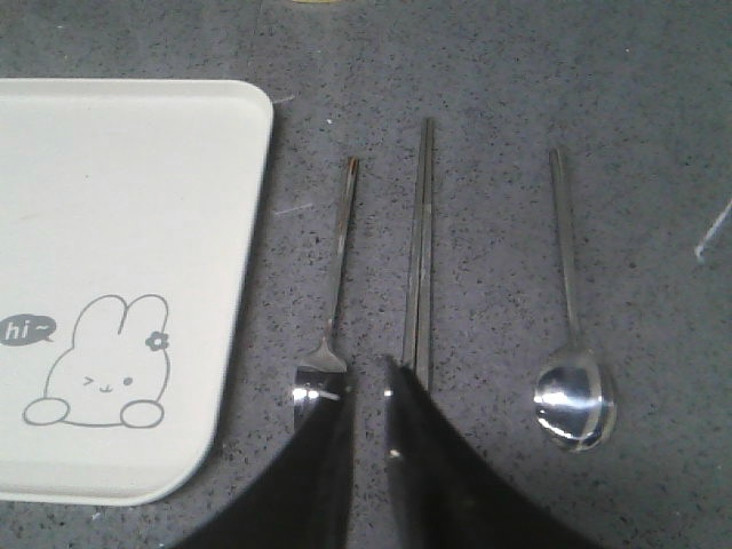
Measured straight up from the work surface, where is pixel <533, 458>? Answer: About 0.000 metres.
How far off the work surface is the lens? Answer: About 0.265 metres.
